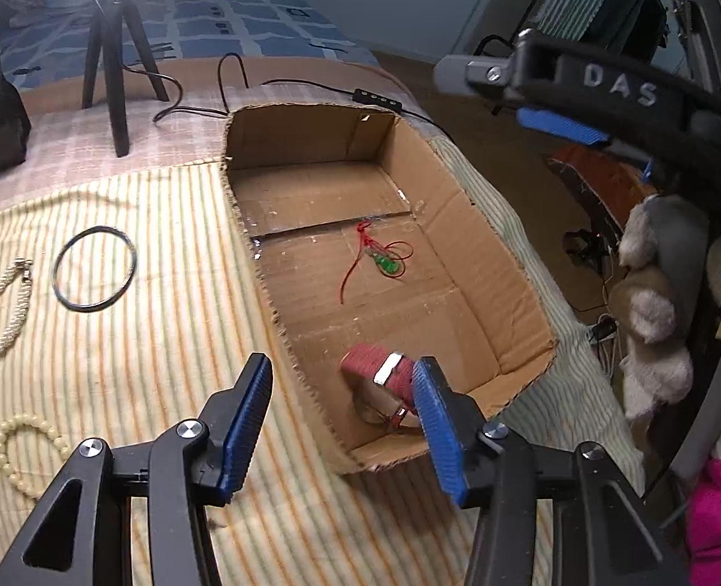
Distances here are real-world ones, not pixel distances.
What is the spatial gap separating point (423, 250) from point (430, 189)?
55 mm

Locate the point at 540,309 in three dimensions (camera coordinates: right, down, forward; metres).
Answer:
(0.129, 0.013, 0.223)

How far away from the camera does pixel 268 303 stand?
159mm

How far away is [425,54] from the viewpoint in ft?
5.482

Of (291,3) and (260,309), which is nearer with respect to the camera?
(260,309)

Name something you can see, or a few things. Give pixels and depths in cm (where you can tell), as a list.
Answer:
- red watch [378, 376]: 16.5 cm
- red cord [383, 261]
- black bangle [95, 270]
- tripod [114, 79]: 21.2 cm
- cream bead bracelet [30, 460]
- cardboard box [254, 236]

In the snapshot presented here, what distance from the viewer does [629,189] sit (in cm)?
110.3

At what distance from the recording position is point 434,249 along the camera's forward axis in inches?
11.84

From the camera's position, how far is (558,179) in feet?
4.554

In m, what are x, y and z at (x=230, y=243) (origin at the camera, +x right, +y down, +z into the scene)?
(-0.096, -0.036, 0.241)

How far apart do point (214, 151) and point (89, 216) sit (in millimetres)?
136

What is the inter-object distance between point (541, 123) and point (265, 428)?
241mm

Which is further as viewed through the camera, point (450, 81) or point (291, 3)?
point (291, 3)

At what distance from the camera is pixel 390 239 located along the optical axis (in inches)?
11.37

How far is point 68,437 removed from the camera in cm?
13.4

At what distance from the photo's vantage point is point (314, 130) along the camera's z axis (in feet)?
0.918

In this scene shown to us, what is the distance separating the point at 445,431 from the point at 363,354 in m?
0.096

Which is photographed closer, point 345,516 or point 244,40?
point 345,516
